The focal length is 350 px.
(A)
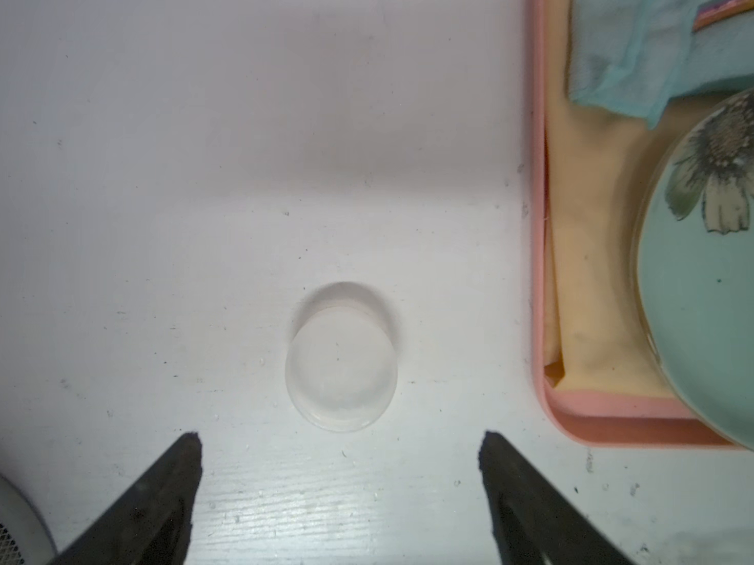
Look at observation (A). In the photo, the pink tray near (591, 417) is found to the right of the gripper.
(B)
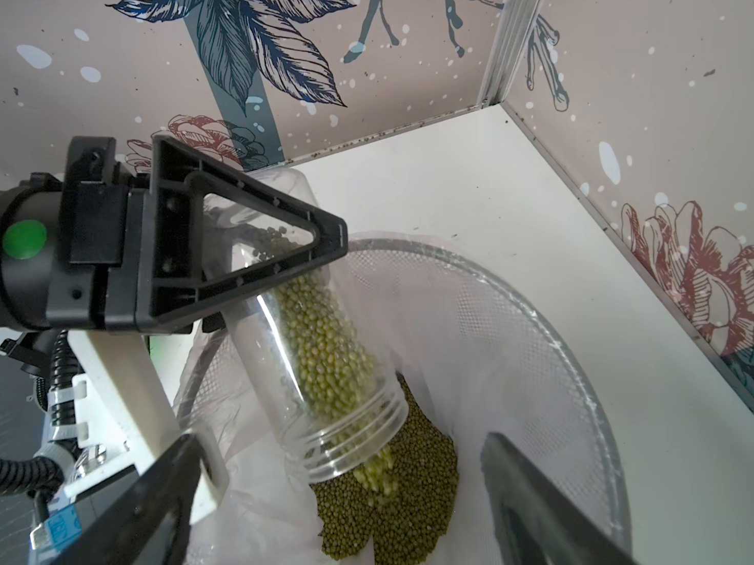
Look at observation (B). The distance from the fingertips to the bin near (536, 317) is 0.165 meters.
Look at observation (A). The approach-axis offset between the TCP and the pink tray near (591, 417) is 0.086 meters.
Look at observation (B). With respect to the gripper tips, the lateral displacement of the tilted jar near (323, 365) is 0.007 meters to the left.
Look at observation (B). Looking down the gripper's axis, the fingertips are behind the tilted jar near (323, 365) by 0.049 meters.
